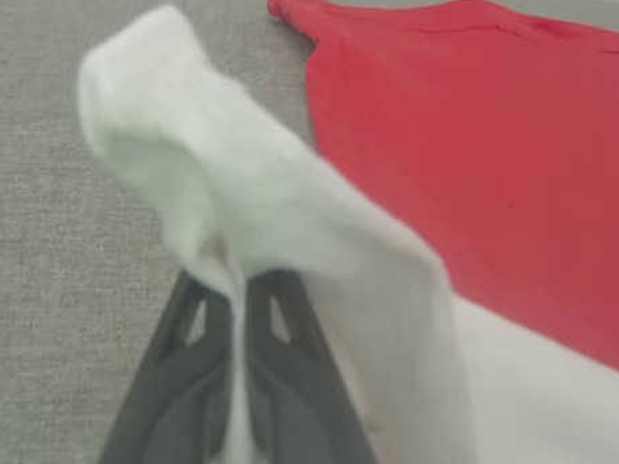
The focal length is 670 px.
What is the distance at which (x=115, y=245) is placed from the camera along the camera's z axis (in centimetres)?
18.0

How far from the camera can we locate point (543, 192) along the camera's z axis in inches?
9.03

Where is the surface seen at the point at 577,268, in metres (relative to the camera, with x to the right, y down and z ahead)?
(0.080, 0.011, 0.205)

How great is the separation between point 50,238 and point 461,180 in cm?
13.3

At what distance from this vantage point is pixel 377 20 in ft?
0.969

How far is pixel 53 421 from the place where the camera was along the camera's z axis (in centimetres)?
14.3

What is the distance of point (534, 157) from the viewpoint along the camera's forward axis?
0.244 metres

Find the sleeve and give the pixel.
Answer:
(268,188)

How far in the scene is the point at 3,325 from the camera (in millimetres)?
156

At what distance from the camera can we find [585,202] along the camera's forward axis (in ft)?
0.753

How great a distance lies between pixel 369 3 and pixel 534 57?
0.088 metres

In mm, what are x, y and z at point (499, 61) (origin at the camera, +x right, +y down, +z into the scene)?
(81, -74, 290)

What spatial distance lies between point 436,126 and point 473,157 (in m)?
0.019

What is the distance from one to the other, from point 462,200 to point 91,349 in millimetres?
126

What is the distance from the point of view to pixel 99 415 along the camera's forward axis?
14.5cm
